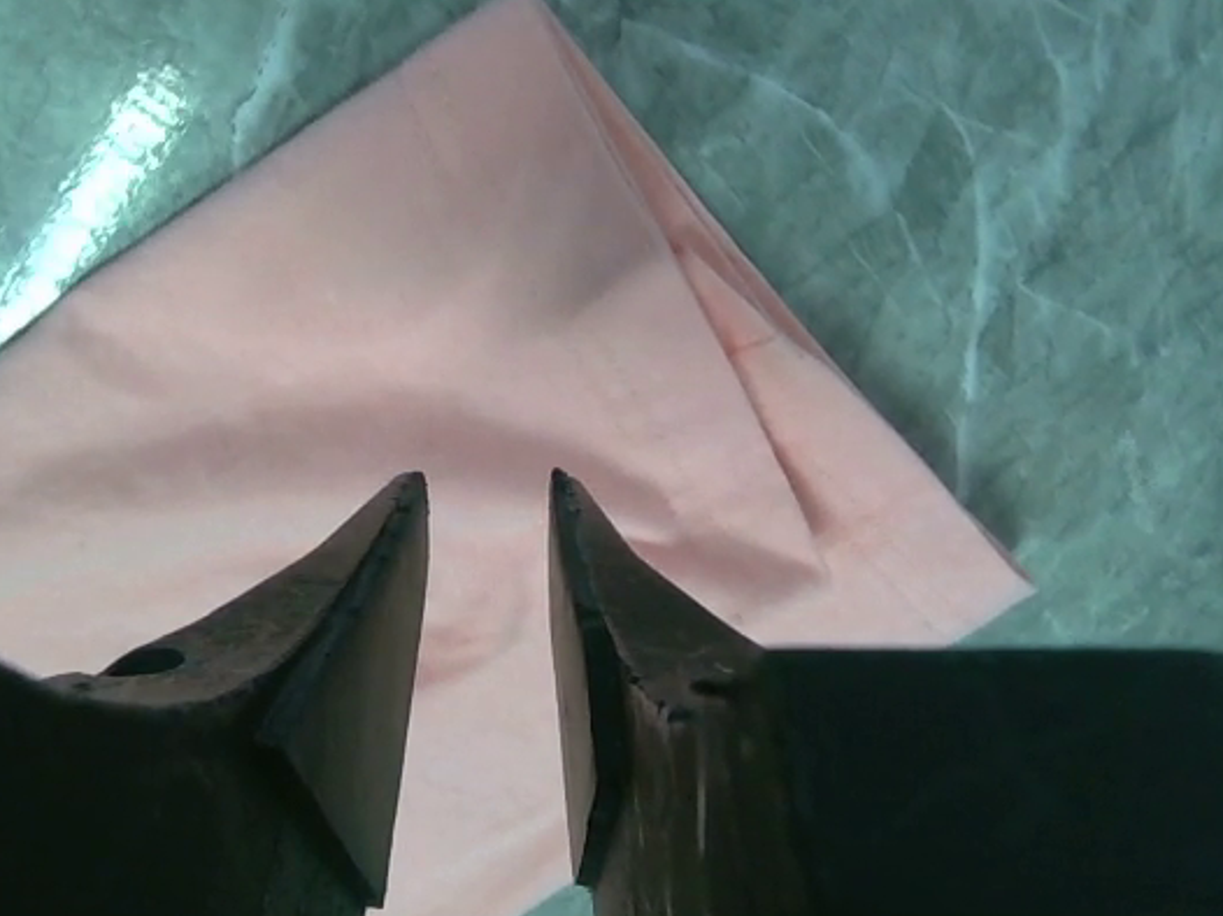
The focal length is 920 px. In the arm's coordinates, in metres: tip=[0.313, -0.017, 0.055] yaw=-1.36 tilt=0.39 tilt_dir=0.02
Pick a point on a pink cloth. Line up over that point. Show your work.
Pink cloth: at (470, 287)
Spot straight below the gripper: (477, 371)
Error right in the picture ≈ -0.001 m
Error up in the picture ≈ 0.019 m
Picture right, in the arm's axes = (cos(yaw), sin(yaw)) = (cos(-1.36), sin(-1.36)) = (0.209, -0.978)
Picture up, in the arm's axes = (-sin(yaw), cos(yaw)) = (0.978, 0.209)
Move = error right × picture right + error up × picture up = -0.001 × (0.209, -0.978) + 0.019 × (0.978, 0.209) = (0.018, 0.005) m
New position = tip + move = (0.313, -0.017) + (0.018, 0.005) = (0.331, -0.012) m
Length of the move = √(0.018² + 0.005²) = 0.019 m
Lined up before moving (within 0.02 m)? 0.019 < 0.02, so yes
